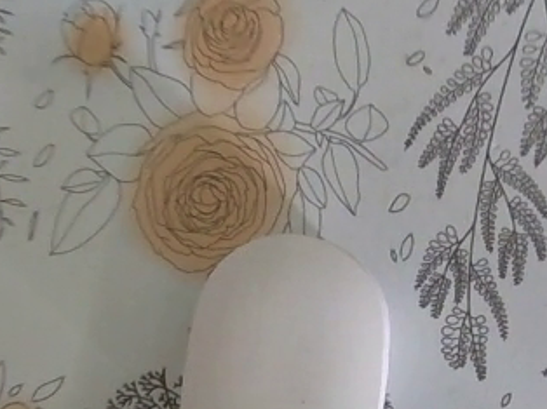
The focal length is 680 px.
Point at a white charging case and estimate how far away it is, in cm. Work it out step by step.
Position in the image: (286, 383)
Opposite edges: (185, 369), (385, 398)
Size in the image = √((385 - 185)² + (398 - 369)²) = 202 px
Actual size ≈ 4.0 cm
Depth = focal length · actual size / size in the image = 680 · 4.0 / 202 = 13.5 cm
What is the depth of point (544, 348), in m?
0.146
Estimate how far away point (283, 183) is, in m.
0.164
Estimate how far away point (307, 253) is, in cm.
13.6
